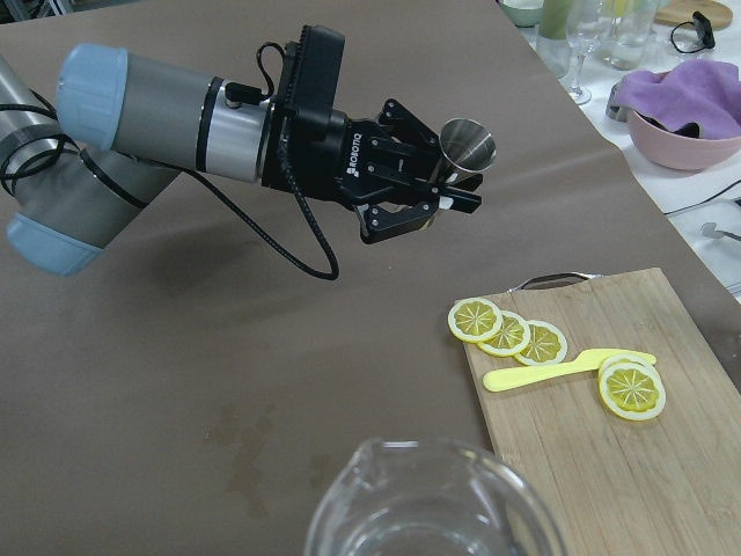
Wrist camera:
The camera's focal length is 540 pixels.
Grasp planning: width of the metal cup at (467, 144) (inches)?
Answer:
1.7 inches or so.
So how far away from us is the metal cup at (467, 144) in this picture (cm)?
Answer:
It's about 43.2 centimetres away.
